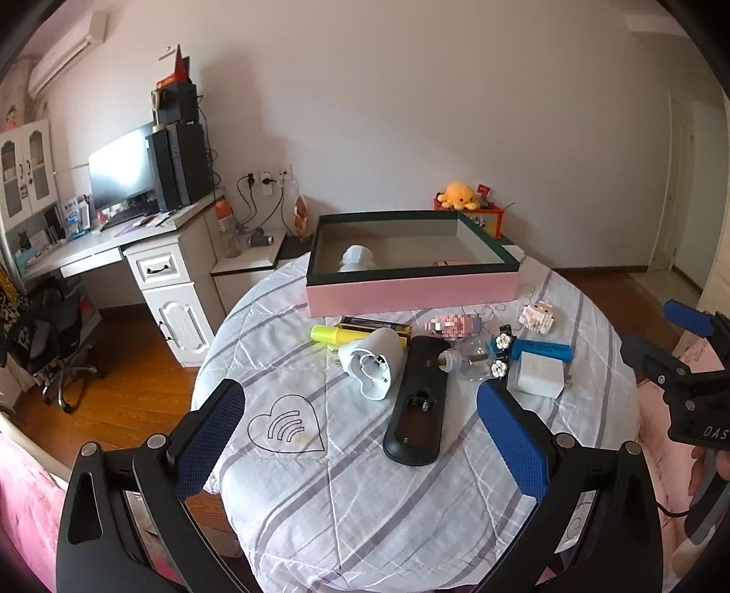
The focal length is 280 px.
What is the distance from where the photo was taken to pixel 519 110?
110.8 cm

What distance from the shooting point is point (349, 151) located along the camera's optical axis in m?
1.220

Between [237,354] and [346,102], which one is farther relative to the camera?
[346,102]

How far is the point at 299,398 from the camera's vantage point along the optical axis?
9.48 inches

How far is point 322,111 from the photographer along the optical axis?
3.606 feet

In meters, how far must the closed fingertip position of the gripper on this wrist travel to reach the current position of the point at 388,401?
0.123

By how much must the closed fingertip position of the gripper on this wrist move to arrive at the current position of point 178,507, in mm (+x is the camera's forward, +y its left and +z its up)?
(-90, 40, -12)

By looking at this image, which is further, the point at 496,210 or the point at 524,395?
the point at 496,210

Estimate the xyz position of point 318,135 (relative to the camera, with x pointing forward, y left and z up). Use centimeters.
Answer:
(116.5, 18.6, 78.1)

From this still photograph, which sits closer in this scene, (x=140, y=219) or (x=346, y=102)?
(x=140, y=219)

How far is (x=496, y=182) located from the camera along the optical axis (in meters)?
1.347

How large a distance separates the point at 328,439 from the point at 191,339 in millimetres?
1147

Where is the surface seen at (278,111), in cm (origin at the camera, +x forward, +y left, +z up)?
(107.2, 37.6, 89.3)

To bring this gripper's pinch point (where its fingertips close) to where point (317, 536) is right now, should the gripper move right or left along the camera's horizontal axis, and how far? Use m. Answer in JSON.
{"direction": "left", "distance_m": 0.027}

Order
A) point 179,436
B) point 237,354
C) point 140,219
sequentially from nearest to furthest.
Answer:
point 179,436 < point 237,354 < point 140,219

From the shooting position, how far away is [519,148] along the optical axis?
123.4 cm

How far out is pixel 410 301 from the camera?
0.342m

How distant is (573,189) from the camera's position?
1.366m

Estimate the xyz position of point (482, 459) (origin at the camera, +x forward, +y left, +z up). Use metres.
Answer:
(0.178, -0.097, -0.124)

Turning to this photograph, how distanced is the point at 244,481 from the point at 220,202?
1.133 metres

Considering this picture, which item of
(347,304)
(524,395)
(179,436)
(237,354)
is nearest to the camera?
(179,436)

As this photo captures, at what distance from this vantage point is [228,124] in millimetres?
1069

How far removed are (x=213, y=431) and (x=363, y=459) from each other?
0.478 ft

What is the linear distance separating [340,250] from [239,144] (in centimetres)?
107.6

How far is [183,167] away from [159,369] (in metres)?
1.002

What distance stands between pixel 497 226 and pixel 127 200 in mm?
2003

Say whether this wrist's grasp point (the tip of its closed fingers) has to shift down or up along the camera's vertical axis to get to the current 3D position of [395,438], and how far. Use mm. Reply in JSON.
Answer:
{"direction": "down", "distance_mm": 69}
